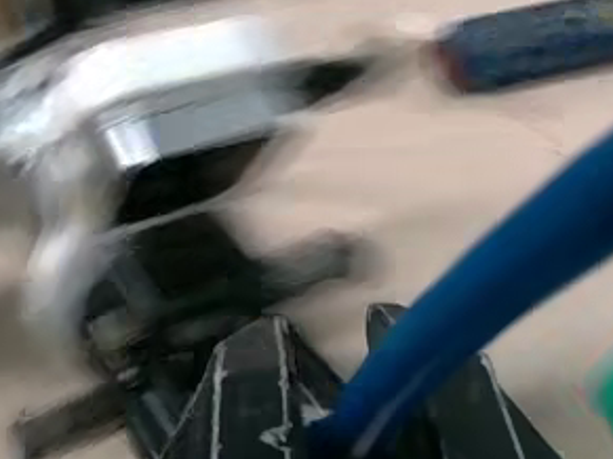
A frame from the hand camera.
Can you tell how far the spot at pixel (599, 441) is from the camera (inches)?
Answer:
9.5in
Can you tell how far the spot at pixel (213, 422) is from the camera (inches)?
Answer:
2.8in
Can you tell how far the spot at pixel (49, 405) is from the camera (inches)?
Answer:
10.6in
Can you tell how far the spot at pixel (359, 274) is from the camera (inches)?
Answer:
11.8in
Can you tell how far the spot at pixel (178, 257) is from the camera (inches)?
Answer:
8.6in
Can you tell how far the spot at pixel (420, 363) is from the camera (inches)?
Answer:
2.5in
